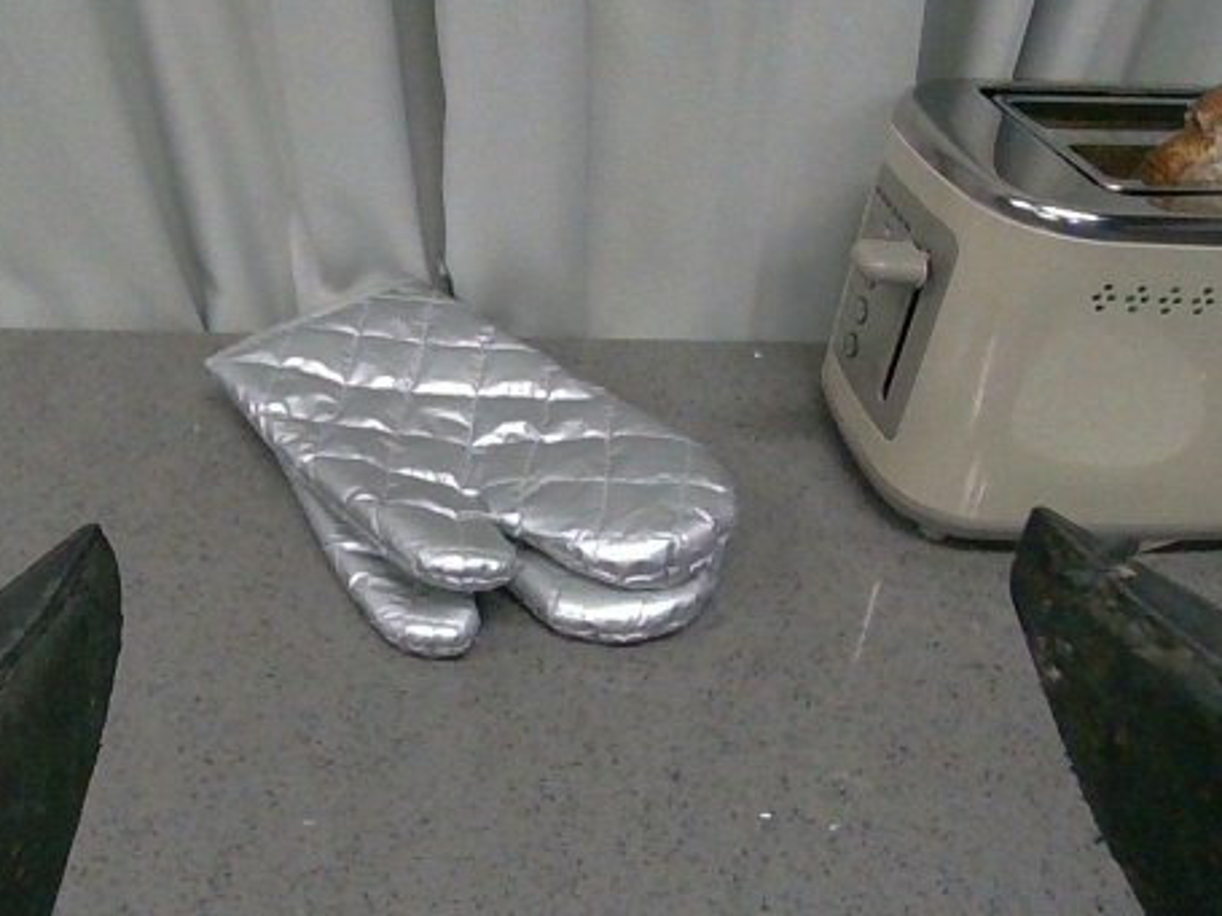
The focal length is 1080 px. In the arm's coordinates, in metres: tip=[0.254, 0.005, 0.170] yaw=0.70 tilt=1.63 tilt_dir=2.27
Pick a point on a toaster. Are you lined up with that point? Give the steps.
Toaster: pixel (1072, 337)
Spot straight below the gripper: below the image
Error right in the image ~ 0.253 m
Error up in the image ~ 0.318 m
Image right, in the arm's axes = (cos(yaw), sin(yaw)) = (cos(0.70), sin(0.70)) = (0.765, 0.644)
Image up, in the arm's axes = (-sin(yaw), cos(yaw)) = (-0.644, 0.765)
Move = error right * image right + error up * image up = 0.253 * (0.765, 0.644) + 0.318 * (-0.644, 0.765) = (-0.011, 0.406) m
Goal = tip + move = (0.254, 0.005) + (-0.011, 0.406) = (0.243, 0.411) m
Distance to move = sqrt((-0.011)**2 + 0.406**2) = 0.406 m
Lined up (within 0.02 m)? 0.406 >= 0.02, so no
